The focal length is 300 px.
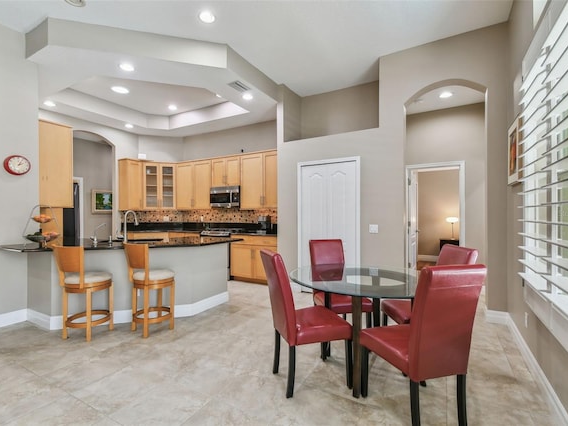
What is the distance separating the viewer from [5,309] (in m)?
3.20

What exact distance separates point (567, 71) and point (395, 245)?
265 centimetres

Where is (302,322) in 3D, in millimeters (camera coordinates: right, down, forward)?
(125, 761, 2097)

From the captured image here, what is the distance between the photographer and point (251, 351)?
2673mm

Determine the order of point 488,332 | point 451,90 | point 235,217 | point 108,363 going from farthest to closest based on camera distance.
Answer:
point 235,217 > point 451,90 > point 488,332 > point 108,363

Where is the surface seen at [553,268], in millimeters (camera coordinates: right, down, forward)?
(1674, 346, 1936)

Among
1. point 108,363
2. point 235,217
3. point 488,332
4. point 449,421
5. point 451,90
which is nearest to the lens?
point 449,421

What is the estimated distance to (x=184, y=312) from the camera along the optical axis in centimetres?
353

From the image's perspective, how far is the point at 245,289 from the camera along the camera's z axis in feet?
16.1

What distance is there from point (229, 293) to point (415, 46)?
4213mm

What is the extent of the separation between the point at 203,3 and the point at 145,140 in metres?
4.57

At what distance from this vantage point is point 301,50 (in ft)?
12.6

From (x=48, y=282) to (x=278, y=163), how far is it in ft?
11.0

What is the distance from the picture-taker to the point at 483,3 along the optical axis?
3.04 meters

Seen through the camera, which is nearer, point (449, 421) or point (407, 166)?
point (449, 421)

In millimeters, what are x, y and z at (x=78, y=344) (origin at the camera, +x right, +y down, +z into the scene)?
(-1917, 1225, 2739)

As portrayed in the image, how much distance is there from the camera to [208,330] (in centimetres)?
313

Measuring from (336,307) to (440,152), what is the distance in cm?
408

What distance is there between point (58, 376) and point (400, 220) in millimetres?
3752

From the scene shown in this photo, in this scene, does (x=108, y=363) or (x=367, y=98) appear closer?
(x=108, y=363)

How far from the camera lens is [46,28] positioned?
3077 mm

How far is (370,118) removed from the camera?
4745 millimetres

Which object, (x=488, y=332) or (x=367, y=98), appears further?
(x=367, y=98)
